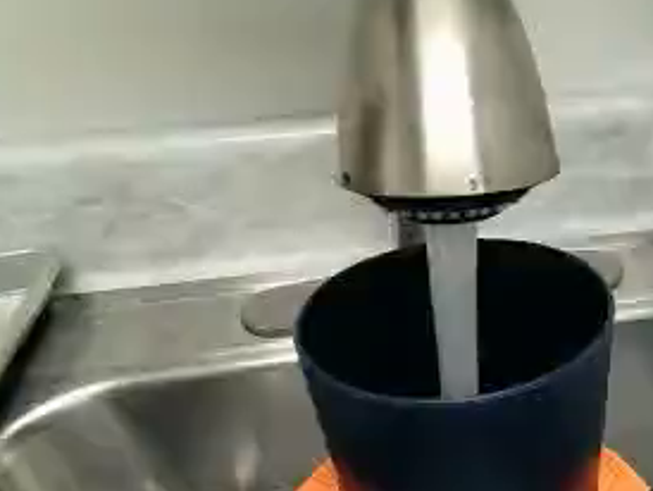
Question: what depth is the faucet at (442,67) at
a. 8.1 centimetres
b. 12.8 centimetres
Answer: b. 12.8 centimetres

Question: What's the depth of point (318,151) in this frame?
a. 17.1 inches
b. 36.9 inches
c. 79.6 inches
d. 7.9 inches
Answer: a. 17.1 inches

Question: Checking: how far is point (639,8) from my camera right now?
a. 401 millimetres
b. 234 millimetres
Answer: a. 401 millimetres

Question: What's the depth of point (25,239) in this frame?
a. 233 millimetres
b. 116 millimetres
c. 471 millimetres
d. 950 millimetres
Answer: c. 471 millimetres

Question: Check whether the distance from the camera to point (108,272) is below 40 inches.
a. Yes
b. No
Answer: a. Yes

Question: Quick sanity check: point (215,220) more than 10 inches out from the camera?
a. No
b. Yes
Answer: b. Yes

